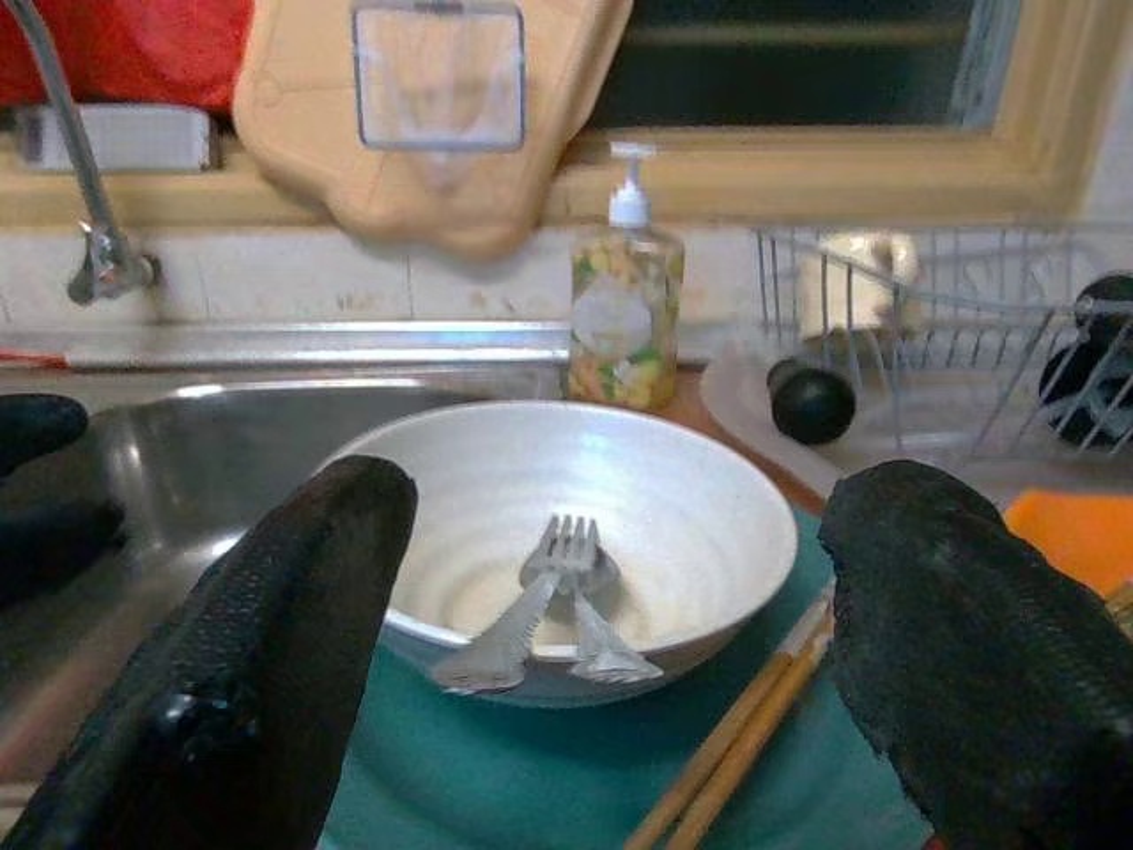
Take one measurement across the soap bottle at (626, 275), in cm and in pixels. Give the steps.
Real size ≈ 7.9 cm
Opposite edges: (571, 273), (681, 278)
Size in pixels = √((681 - 571)² + (278 - 273)²) = 110 px
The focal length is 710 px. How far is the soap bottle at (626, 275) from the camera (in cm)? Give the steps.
Depth = focal length × real size / size in pixels = 710 × 7.9 / 110 = 51.0 cm
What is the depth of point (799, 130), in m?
0.663
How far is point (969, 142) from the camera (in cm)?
64.9
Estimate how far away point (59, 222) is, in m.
0.628
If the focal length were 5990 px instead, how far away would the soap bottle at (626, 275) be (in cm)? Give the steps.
Depth = focal length × real size / size in pixels = 5990 × 7.9 / 110 = 430.2 cm
